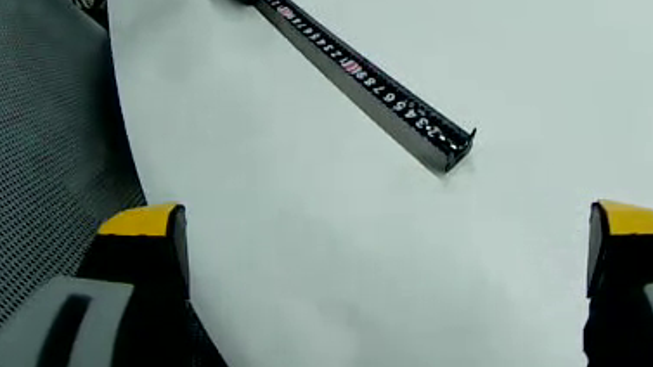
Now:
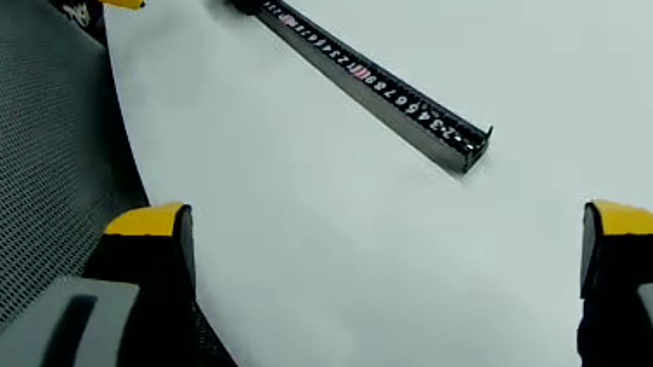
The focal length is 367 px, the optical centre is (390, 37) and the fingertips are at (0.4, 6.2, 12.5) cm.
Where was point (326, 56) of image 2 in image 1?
[320, 50]
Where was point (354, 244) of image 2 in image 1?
[338, 239]
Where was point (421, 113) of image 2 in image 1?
[408, 111]
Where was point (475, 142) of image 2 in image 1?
[458, 143]
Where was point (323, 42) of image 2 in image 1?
[317, 36]
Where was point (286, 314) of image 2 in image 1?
[273, 310]
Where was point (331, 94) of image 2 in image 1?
[324, 89]
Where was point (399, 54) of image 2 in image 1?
[395, 53]
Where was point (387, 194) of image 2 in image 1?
[375, 193]
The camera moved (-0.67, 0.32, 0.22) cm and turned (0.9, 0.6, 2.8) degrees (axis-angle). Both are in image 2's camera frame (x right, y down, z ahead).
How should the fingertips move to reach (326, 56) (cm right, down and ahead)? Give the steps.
In image 1: (320, 50)
Lens distortion: small
Without the rotation = (320, 50) rotated by (-0.9, -0.6, -2.8) degrees = (317, 59)
Shift in x = 317 - 326 = -9 px, too small to triangulate
Estimated depth ≈ 27.9 cm
Right of the camera = (x - centre x) · depth / focal length = (326 - 390) · 27.9 / 367 = -4.9 cm
Down from the camera = (y - centre y) · depth / focal length = (56 - 37) · 27.9 / 367 = 1.4 cm
From the fingertips = (right, down, depth) - fingertips = (-4.9, 1.4, 27.9) - (0.4, 6.2, 12.5) = (-5.3, -4.8, 15.4) cm
Between the fingers? no
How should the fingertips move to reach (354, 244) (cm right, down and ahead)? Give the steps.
In image 1: (338, 239)
Lens distortion: too large to triangulate
Estimated depth ≈ 17.4 cm
Right of the camera ≈ -2.0 cm
Down from the camera ≈ 11.1 cm
From the fingertips = (right, down, depth) - fingertips = (-2.0, 11.1, 17.4) - (0.4, 6.2, 12.5) = (-2.4, 4.9, 4.9) cm
Between the fingers? no
